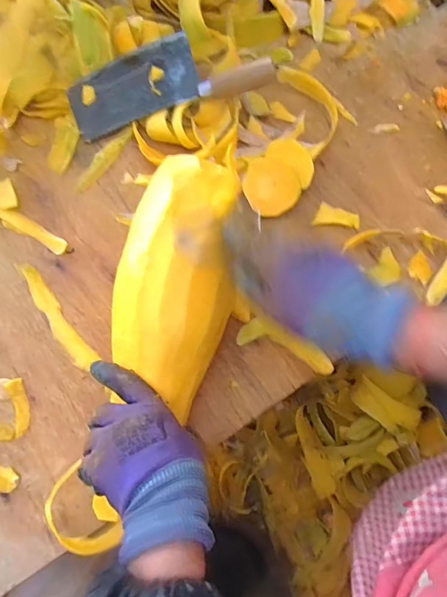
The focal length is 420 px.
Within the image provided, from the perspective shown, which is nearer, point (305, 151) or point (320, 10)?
point (305, 151)

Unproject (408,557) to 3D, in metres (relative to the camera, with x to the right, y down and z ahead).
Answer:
(0.161, 0.225, 0.370)

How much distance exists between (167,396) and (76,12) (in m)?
0.48

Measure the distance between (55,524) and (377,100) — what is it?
645 mm

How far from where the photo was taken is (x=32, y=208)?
20.81 inches

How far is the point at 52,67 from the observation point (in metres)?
0.57

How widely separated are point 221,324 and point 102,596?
243 millimetres

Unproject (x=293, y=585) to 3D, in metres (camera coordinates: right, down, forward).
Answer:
(0.101, 0.417, 0.618)

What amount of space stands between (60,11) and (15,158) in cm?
20.7

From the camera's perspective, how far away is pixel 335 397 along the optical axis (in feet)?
2.12

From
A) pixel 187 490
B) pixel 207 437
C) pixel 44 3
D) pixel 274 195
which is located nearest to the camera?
pixel 187 490

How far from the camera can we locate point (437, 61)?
617 millimetres

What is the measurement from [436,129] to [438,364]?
1.358 feet

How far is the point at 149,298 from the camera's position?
0.38 metres

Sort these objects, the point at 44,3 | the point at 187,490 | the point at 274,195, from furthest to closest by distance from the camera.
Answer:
the point at 44,3 → the point at 274,195 → the point at 187,490

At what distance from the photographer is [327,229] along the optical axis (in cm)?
52.7

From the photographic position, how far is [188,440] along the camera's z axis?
1.185ft

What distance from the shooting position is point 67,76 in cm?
56.5

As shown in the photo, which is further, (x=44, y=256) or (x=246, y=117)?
(x=246, y=117)

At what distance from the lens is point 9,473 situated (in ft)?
1.40

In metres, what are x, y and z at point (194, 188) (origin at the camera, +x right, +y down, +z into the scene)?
(-0.027, -0.102, 0.393)

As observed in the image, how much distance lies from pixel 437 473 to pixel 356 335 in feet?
0.94

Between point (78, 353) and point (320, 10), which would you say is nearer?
point (78, 353)
